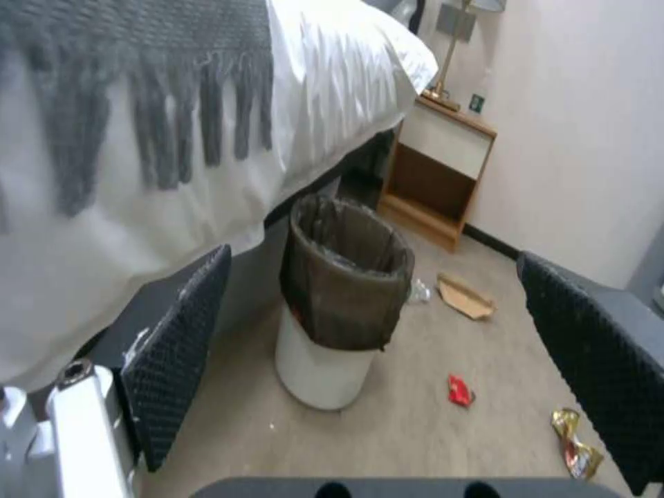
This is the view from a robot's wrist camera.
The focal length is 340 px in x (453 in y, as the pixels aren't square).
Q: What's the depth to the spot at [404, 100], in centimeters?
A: 121.7cm
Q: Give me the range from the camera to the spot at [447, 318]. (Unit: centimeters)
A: 108.1cm
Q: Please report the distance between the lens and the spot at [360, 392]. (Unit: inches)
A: 28.8in
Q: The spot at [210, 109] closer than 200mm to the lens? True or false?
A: false
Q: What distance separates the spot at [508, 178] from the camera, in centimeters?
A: 160.3cm
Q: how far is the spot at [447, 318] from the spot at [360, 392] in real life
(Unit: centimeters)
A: 47.1cm
